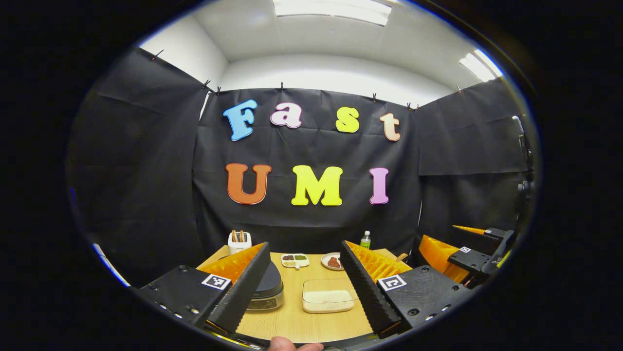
[request] Let me know the depth of the point at [408, 87].
1: 275 centimetres 2: 126 centimetres
[reply] 2
[request] Depth reading at the point at [400, 214]?
1: 344 centimetres 2: 94 centimetres 3: 180 centimetres
[reply] 2
[request] Find the distance between the point at [201, 141] and the camera.
1: 89 centimetres 2: 59 centimetres 3: 25 centimetres 4: 38 centimetres
[reply] 1
[request] Tell me how far into the scene the point at [333, 131] sits, measured from the camera.
1: 103 centimetres 2: 219 centimetres
[reply] 1
[request] What depth would a depth sensor at the camera report for the point at [381, 83]?
1: 272 centimetres 2: 124 centimetres
[reply] 2
[request] How far is the point at [400, 214] from the point at [326, 88]?
1: 127 centimetres 2: 216 centimetres
[reply] 1
[request] From the camera, how far is the point at [355, 122]?
1: 105 centimetres 2: 60 centimetres 3: 35 centimetres 4: 182 centimetres
[reply] 1
[request] Taking 300 centimetres as the threshold, is the point at [326, 88] beyond it from the camera?
1: No 2: Yes
[reply] 1
